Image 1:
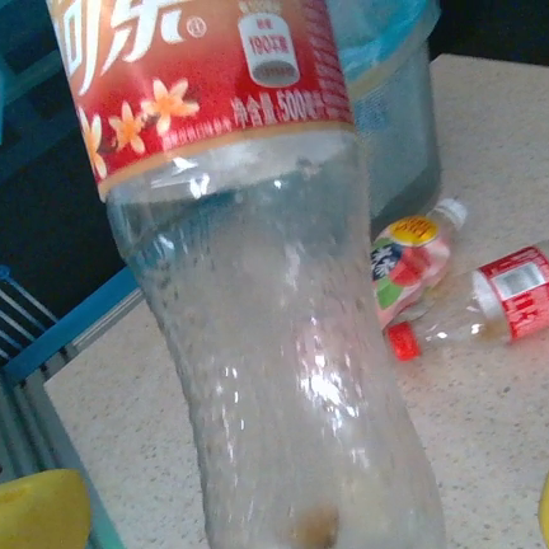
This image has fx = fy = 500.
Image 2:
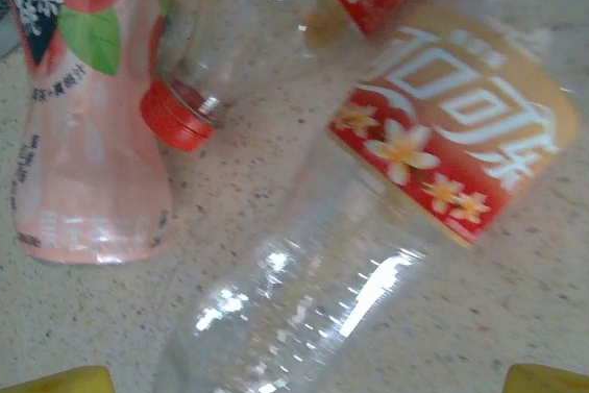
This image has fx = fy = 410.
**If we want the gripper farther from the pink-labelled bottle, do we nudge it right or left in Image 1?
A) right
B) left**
B

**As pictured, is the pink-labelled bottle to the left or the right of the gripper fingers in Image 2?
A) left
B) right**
A

